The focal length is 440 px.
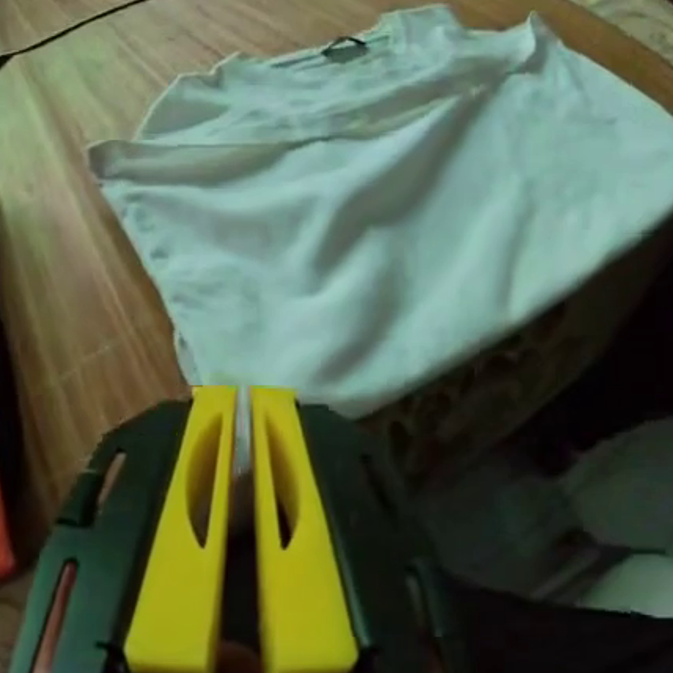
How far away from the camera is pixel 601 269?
14.94 inches

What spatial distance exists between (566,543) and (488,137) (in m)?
0.85

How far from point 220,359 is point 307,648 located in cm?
26.6

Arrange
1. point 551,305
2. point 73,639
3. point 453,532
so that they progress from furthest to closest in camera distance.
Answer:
point 453,532
point 551,305
point 73,639

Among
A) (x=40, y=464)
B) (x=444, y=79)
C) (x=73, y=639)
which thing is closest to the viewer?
(x=73, y=639)

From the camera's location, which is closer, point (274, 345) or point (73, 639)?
point (73, 639)

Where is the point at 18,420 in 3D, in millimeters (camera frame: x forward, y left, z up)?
(293, 256, -63)

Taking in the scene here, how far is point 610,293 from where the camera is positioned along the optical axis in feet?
1.47

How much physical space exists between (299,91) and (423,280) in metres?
0.31

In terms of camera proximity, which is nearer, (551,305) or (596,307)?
(551,305)

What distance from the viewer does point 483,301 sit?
353 millimetres

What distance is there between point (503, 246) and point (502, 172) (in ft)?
0.36

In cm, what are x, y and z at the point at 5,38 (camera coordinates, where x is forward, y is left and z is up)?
(65.8, 64.4, 67.8)

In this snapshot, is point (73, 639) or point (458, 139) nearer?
point (73, 639)

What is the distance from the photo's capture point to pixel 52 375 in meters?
0.31

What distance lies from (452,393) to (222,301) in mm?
201

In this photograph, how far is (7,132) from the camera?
1.599 ft

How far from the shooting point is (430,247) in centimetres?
38.5

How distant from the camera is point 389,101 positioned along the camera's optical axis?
49.1 centimetres

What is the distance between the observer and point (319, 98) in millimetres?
502

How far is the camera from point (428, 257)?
37.9 centimetres

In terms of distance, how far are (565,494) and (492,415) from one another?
0.69 m

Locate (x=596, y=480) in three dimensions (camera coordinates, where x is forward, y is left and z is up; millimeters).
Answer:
(943, -631, -309)
